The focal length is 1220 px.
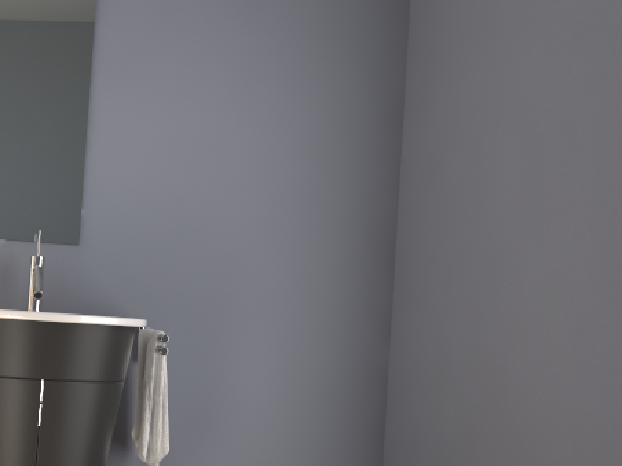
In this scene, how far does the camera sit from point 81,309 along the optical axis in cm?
406

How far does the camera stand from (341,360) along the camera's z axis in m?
4.32

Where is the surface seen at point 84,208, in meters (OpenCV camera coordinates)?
(-0.77, -0.09, 4.09)

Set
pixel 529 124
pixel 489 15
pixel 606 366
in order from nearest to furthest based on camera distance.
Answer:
pixel 606 366
pixel 529 124
pixel 489 15

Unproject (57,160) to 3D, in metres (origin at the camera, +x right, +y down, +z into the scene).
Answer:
(-0.86, -0.25, 4.06)

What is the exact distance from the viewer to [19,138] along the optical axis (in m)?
4.03

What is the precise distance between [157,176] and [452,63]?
1.05 m

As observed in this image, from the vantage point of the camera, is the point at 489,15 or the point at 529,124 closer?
the point at 529,124

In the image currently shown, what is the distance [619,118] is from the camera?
302 cm

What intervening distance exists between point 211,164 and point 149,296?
0.51 m

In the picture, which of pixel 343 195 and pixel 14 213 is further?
pixel 343 195

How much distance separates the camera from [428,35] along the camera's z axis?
427cm

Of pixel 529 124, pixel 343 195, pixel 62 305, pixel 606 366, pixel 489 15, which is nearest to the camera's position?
pixel 606 366

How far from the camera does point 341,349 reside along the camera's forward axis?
431 centimetres

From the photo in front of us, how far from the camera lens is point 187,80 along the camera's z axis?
4.22 meters

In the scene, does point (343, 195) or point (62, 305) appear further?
point (343, 195)

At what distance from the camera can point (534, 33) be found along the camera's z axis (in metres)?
3.50

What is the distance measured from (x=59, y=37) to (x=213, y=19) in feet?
1.79

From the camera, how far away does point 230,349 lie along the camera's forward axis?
165 inches

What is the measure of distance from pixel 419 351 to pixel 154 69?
131 cm

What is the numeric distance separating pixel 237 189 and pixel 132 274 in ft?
1.55

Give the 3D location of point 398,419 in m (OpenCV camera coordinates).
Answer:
(0.30, 0.65, 4.23)

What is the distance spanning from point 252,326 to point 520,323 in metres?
1.12
